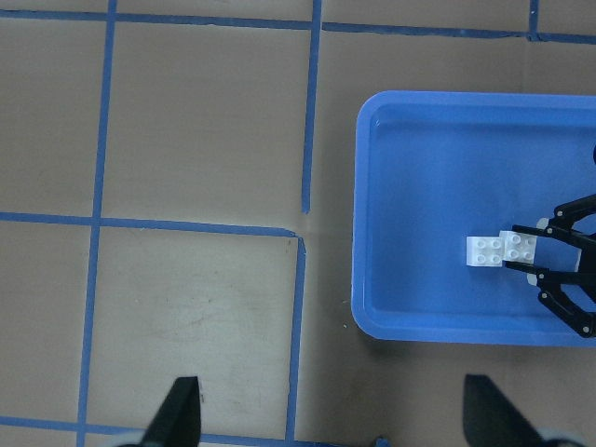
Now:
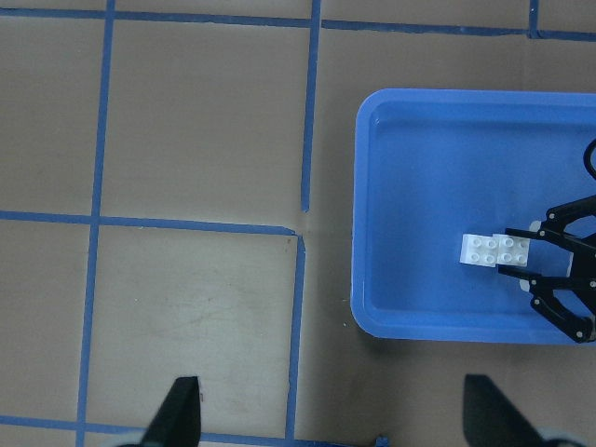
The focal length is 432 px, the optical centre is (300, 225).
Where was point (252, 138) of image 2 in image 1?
[253, 139]
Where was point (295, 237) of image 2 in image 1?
[296, 239]
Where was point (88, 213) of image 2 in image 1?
[89, 215]
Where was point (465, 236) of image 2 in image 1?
[468, 238]
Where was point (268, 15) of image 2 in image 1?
[269, 17]
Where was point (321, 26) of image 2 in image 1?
[322, 28]
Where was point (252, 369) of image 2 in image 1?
[253, 370]
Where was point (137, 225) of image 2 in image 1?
[138, 227]
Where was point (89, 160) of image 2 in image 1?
[90, 162]
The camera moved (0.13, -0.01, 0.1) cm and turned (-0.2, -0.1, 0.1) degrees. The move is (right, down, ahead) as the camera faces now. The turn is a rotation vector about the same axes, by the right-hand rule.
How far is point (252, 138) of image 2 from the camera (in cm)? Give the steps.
Same point in image 1: (253, 139)
Lens distortion: small
Without the rotation = (253, 139) rotated by (0.2, 0.1, -0.1) degrees = (254, 138)
Disparity in x = 254 - 252 = 2 px, too small to triangulate
Depth ≈ 49.8 cm
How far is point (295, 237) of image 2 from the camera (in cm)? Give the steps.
Same point in image 1: (296, 239)
Lens distortion: small
Without the rotation = (296, 239) rotated by (0.2, 0.1, -0.1) degrees = (297, 237)
Disparity in x = 297 - 295 = 2 px, too small to triangulate
Depth ≈ 49.4 cm
